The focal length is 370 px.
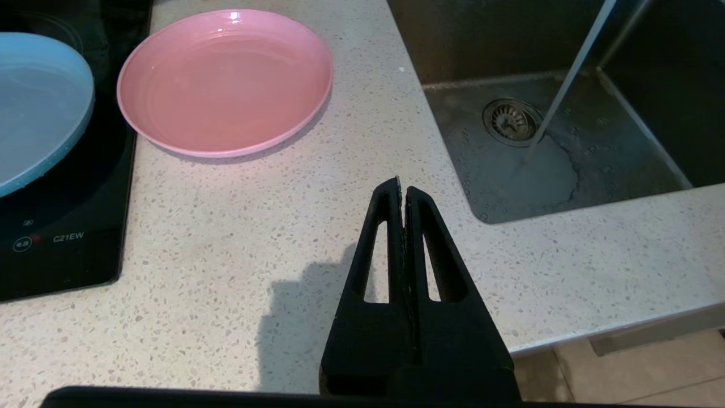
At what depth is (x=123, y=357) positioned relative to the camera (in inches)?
9.80

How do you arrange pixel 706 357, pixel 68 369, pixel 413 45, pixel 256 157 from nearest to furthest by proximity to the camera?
pixel 68 369
pixel 256 157
pixel 413 45
pixel 706 357

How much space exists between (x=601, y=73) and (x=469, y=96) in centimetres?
28.2

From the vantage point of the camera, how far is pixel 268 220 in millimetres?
303

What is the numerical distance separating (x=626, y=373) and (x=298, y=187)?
1249 mm

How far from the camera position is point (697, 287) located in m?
0.294

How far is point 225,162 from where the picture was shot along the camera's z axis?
328 millimetres

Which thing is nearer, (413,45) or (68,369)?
(68,369)

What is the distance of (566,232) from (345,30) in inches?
12.73

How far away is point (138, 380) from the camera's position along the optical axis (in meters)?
0.242

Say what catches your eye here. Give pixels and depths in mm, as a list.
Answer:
- pink plate [226,79]: 377 mm
- black cooktop [63,238]: 281 mm

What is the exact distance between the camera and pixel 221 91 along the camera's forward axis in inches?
14.48

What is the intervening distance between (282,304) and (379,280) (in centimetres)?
7.4

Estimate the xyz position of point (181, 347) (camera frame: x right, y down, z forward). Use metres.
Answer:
(-0.126, 0.095, 0.254)

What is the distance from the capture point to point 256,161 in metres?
0.331

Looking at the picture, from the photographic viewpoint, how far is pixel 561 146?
654mm

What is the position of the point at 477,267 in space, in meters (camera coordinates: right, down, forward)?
(0.089, 0.046, 0.293)
